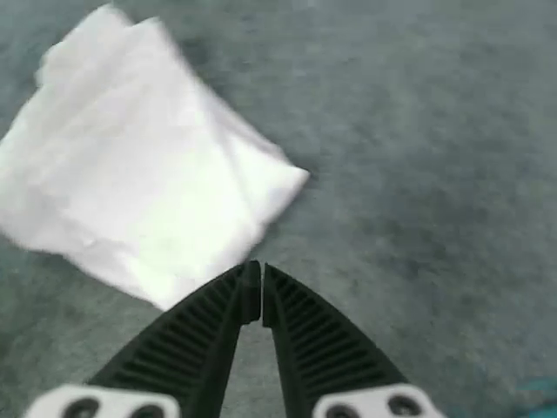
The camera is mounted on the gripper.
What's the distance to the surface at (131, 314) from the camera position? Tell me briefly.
Roughly 27.3 centimeters from the viewpoint.
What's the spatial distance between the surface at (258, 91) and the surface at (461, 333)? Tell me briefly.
23.7 centimeters
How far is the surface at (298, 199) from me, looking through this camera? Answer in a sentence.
I'd say 28.3 centimeters.
